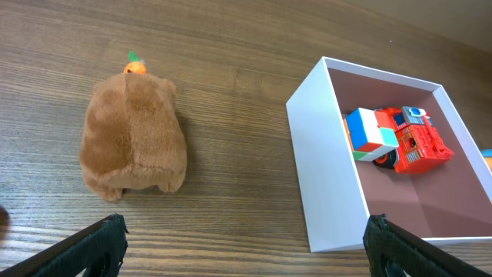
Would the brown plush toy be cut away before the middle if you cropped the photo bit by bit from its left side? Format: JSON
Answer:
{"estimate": "yes"}
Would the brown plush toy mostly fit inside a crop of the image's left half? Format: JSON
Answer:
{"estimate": "yes"}
